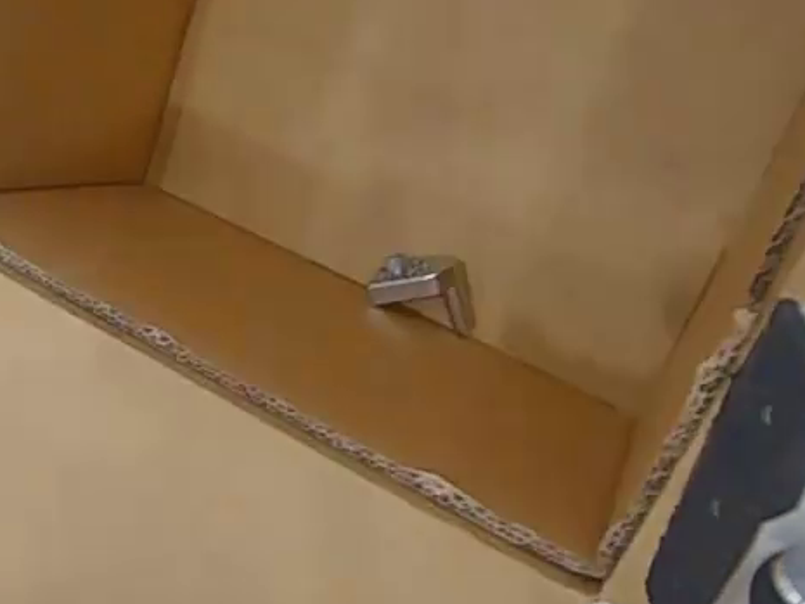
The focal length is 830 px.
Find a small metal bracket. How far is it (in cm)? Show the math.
Position in the image: (411, 277)
Opposite edges: (377, 269), (469, 299)
Apparent span = sqrt((469 - 377)^2 + (299 - 269)^2) = 97 px
Real span: about 4.6 cm
Distance = focal length * real span / apparent span = 830 * 4.6 / 97 = 39.4 cm
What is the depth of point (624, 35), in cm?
34.9
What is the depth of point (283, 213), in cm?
43.1
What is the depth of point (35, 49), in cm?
35.4
